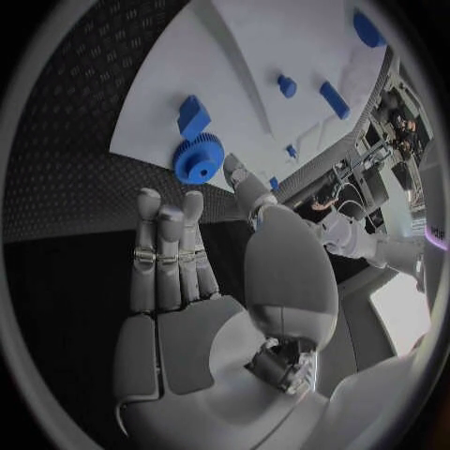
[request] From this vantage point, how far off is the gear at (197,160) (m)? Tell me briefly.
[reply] The gear at (197,160) has a depth from the camera of 0.122 m.
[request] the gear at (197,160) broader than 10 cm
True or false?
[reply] false
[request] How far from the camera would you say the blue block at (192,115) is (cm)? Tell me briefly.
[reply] Looking through the camera, the blue block at (192,115) is about 7.3 cm away.
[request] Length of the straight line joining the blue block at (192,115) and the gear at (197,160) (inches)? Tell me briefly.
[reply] The blue block at (192,115) and the gear at (197,160) sit about 1.9 in from each other.
